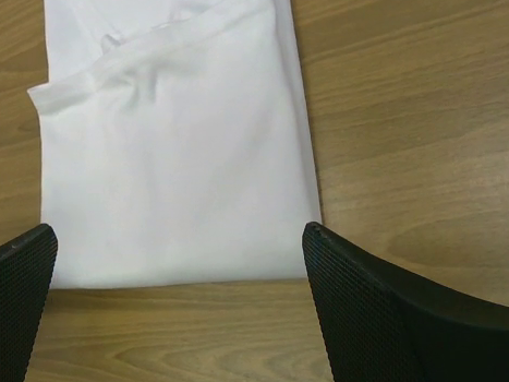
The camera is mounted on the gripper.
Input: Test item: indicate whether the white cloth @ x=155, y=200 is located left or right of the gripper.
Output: Left, I think.
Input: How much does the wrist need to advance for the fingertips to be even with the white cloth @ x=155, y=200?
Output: That'd be 4.0 in.
